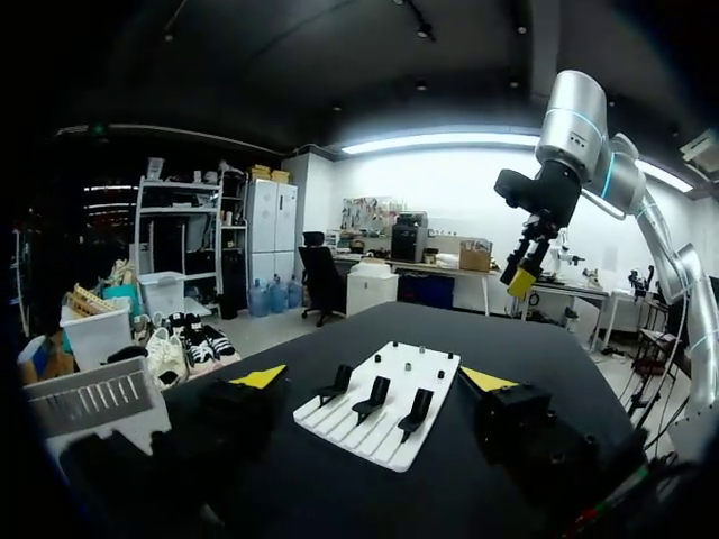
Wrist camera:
Between the point at (281, 110) and the point at (575, 307), the one more in the foreground is the point at (575, 307).
The point at (473, 170) lies at roughly 9.4 feet from the camera.
The distance from the camera to the point at (513, 238) is 8.8 feet.
From the viewpoint of this photo, the point at (366, 158) is 12.2 feet away.
The point at (513, 238) lies at a distance from the point at (575, 307) of about 4.2 feet.
The camera is separated from the point at (335, 423) by 0.8 feet.
